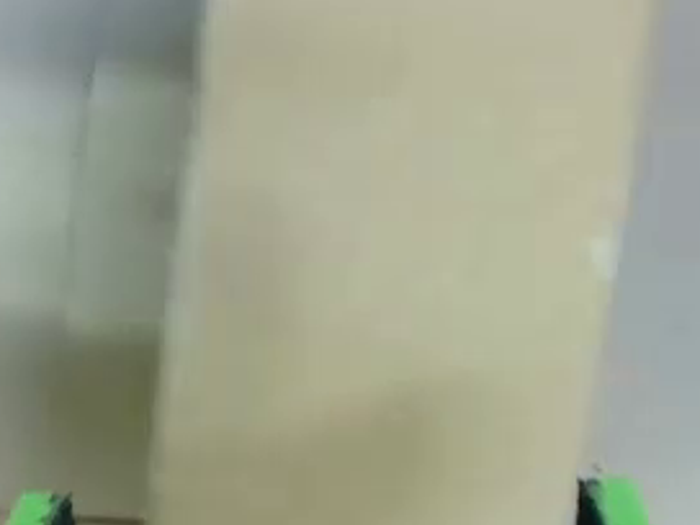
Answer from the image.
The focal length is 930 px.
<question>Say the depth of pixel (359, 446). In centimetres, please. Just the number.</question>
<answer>18.5</answer>
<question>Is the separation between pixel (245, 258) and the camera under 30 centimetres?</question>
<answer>yes</answer>
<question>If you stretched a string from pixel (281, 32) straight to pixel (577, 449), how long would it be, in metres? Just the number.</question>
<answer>0.137</answer>
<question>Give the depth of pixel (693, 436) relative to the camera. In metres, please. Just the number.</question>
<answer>0.385</answer>
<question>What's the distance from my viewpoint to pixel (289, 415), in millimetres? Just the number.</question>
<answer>172</answer>
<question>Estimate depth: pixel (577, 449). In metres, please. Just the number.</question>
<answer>0.233</answer>
